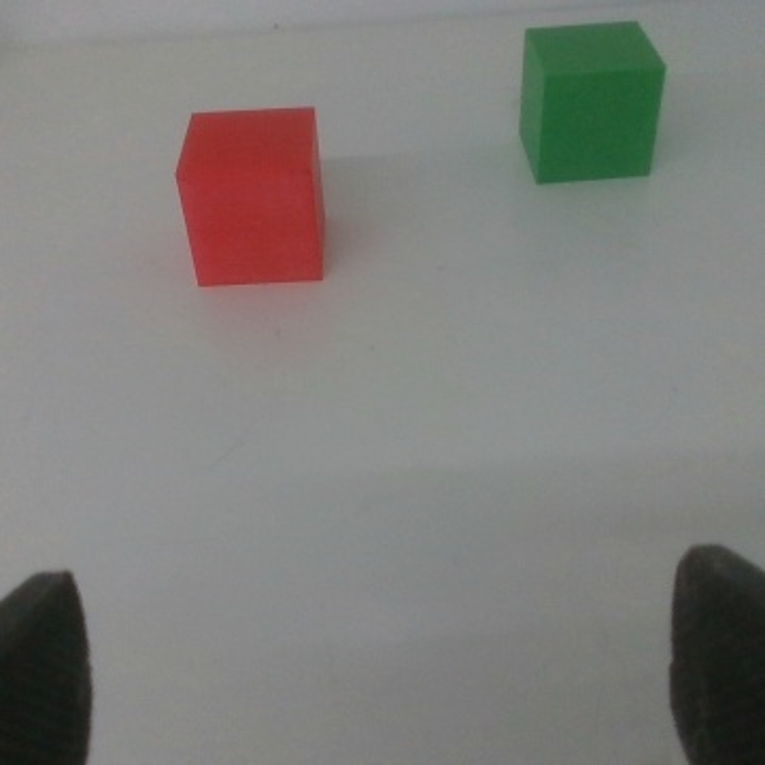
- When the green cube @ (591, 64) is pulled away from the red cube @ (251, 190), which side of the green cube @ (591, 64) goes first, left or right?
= right
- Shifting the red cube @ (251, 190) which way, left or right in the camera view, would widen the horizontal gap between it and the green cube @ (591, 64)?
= left
